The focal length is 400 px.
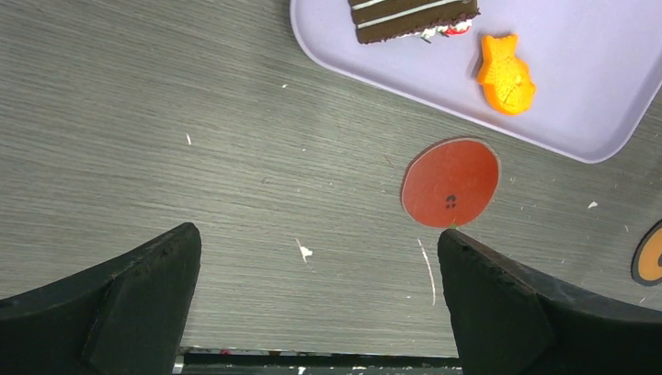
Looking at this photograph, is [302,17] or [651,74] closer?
[302,17]

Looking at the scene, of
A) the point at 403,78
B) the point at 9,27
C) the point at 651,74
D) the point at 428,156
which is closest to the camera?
the point at 9,27

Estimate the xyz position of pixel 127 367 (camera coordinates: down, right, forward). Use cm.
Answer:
(4.3, -4.9, 9.3)

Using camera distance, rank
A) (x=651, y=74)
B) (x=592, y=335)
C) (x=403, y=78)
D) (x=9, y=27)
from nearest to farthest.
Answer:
(x=592, y=335)
(x=9, y=27)
(x=403, y=78)
(x=651, y=74)

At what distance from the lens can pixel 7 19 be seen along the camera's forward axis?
0.200m

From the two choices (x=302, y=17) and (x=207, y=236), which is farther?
(x=207, y=236)

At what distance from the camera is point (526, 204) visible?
0.354 m

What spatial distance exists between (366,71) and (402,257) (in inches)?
6.31

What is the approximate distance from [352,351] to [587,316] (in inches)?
12.85

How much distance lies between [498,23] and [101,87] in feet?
0.851

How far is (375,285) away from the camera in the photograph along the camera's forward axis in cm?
34.1

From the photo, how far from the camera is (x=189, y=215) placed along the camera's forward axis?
0.270 m

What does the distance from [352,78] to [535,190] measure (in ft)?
0.660

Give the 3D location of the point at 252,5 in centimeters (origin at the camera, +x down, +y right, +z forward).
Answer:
(-10.6, -4.6, 22.9)

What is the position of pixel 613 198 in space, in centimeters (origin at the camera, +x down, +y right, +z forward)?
(1.0, 27.1, 38.3)

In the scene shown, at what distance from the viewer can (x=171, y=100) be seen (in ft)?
0.779

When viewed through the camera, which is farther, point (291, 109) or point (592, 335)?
point (291, 109)

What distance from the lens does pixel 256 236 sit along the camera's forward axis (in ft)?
0.952

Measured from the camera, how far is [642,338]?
5.5 centimetres

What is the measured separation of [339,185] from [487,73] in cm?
12.8

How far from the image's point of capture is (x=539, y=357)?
0.262 feet

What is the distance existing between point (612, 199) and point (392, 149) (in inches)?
9.71

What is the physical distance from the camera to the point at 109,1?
0.209 metres
